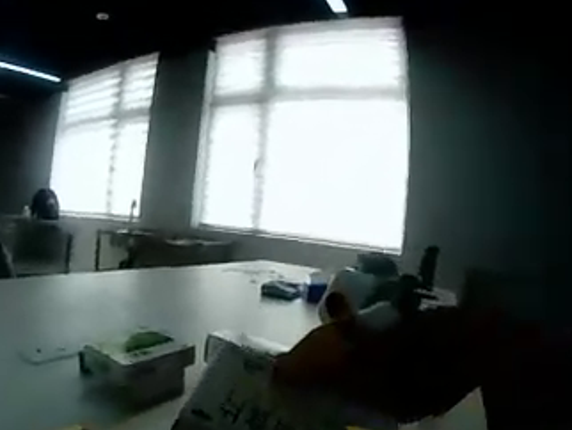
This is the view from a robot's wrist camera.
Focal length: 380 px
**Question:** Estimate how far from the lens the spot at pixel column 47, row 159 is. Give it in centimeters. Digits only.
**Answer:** 438.1

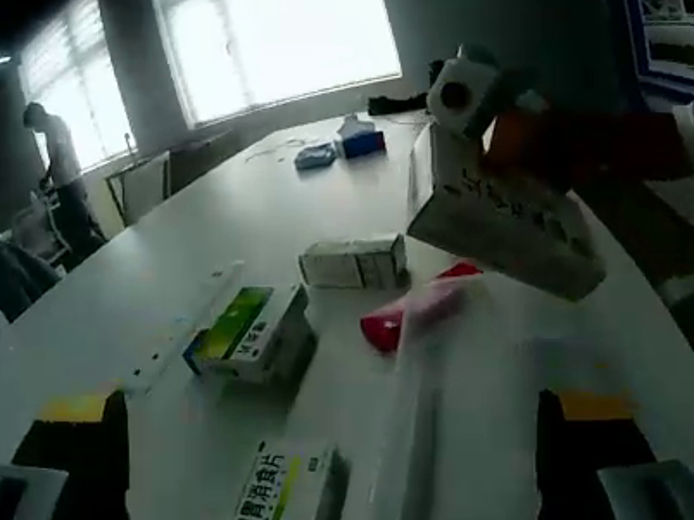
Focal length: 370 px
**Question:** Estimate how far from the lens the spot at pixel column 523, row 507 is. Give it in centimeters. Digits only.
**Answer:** 18.3

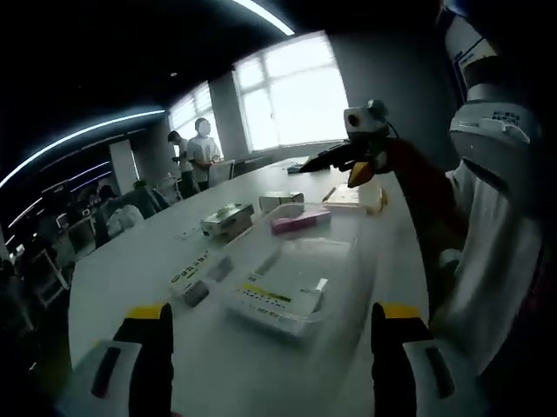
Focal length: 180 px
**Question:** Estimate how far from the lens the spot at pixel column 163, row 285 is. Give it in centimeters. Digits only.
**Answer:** 30.6

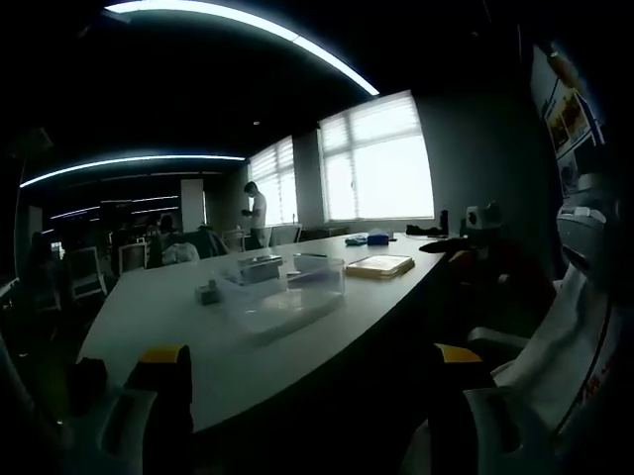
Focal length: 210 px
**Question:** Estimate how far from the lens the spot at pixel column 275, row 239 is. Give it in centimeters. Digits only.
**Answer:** 174.4

